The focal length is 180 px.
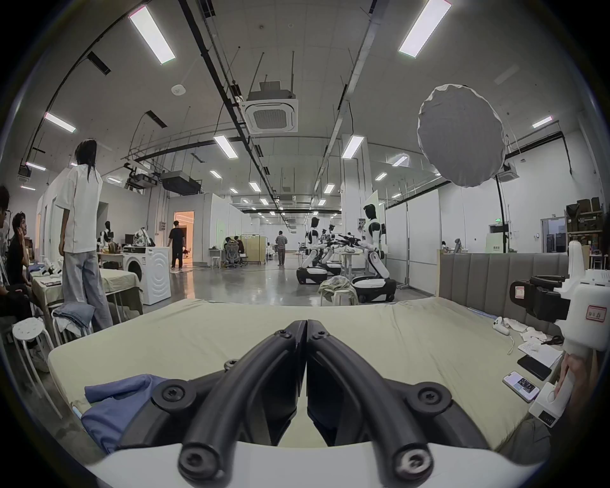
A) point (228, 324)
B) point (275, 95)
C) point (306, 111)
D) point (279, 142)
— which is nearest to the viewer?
point (228, 324)

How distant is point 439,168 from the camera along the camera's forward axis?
3.931 feet

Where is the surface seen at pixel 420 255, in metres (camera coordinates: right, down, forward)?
(2.146, 0.194, 2.920)

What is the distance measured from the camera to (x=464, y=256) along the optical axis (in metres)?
0.888

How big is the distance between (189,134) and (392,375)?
7683 millimetres

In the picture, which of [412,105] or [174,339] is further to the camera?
[412,105]

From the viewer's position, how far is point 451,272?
1.014 meters

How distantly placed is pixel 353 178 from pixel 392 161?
7.362ft

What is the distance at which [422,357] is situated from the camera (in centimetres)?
47.1

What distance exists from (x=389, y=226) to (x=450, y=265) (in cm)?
334.2

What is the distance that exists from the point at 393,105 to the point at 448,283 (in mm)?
5499

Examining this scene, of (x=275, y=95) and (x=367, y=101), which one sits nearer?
(x=275, y=95)

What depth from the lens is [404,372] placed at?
412mm

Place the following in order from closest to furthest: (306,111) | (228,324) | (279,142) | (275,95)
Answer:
(228,324) < (275,95) < (306,111) < (279,142)

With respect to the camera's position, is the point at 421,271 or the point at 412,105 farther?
the point at 412,105

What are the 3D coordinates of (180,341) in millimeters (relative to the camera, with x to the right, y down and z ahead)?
(-512, 395, 553)

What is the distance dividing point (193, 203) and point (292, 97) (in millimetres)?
5780

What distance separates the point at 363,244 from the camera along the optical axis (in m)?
2.580

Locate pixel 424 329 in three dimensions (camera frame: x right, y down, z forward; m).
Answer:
(0.567, 0.405, 0.676)

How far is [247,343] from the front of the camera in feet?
2.083

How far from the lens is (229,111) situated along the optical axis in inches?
111.23

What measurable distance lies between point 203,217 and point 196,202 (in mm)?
749

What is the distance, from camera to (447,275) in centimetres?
105.9
